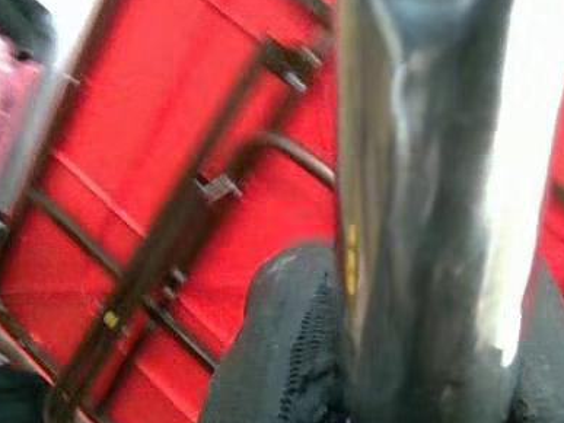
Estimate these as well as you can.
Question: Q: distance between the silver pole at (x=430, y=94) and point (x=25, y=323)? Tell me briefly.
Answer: It comes to 102.2 centimetres.

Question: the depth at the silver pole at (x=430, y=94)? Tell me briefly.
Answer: Depth: 5.3 centimetres.

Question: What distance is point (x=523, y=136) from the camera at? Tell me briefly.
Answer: Roughly 5.5 centimetres.

